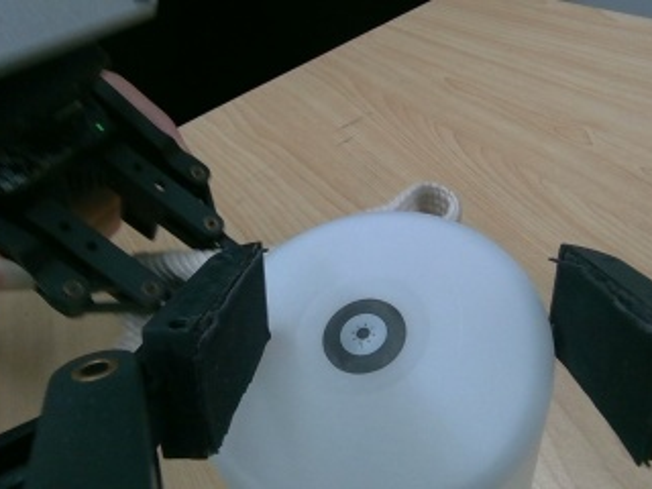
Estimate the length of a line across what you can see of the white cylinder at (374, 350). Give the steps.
Real size ≈ 5.4 cm
Endpoints: (265, 350), (551, 350)
Size in the image = 551 - 265 = 286 px
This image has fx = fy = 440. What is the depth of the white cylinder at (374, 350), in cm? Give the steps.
Distance from the camera = focal length · real size / size in the image = 440 · 5.4 / 286 = 8.3 cm
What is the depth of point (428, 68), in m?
0.428
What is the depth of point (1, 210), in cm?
13.8
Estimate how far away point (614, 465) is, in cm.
17.6
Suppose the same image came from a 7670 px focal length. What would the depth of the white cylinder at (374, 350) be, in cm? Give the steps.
Distance from the camera = focal length · real size / size in the image = 7670 · 5.4 / 286 = 144.8 cm
